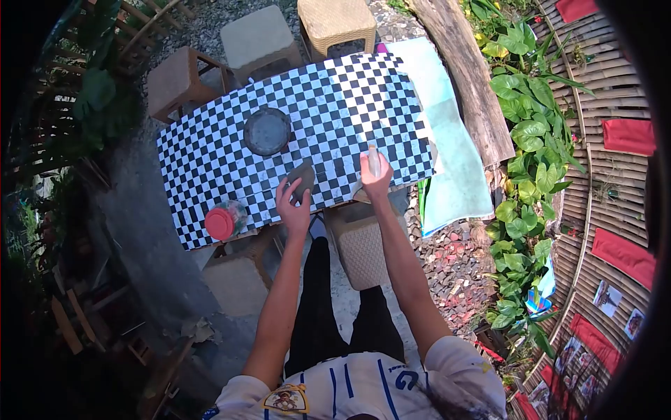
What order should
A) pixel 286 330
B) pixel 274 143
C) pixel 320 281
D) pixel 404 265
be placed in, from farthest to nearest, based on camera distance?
1. pixel 320 281
2. pixel 274 143
3. pixel 404 265
4. pixel 286 330

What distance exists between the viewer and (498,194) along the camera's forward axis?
1.075 metres

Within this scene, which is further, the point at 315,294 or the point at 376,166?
the point at 315,294

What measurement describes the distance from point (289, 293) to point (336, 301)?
3.473ft

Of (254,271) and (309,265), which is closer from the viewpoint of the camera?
(254,271)

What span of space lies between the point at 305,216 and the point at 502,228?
124.3 centimetres

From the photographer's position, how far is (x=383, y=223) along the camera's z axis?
50.6 cm

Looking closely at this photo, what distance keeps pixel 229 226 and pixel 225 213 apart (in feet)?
0.163

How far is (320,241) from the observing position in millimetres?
1191

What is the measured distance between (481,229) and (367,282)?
0.942 metres

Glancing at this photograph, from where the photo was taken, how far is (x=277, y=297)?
0.415 meters

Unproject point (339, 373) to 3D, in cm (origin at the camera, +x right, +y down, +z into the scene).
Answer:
(0.9, 28.0, 27.4)

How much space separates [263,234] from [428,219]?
37.14 inches

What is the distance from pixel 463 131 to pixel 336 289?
1254 millimetres

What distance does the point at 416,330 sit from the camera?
1.100 ft

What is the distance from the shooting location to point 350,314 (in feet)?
4.499

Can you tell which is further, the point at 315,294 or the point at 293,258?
the point at 315,294

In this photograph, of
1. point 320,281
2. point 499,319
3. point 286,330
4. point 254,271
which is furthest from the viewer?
point 499,319

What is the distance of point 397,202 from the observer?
1.300 meters

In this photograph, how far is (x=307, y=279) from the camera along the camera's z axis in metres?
0.897

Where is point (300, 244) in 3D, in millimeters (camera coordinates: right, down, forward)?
(-80, 97, 507)

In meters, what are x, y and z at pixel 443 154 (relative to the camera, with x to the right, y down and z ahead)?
(0.645, -0.287, 1.128)

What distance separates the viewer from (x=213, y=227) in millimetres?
657
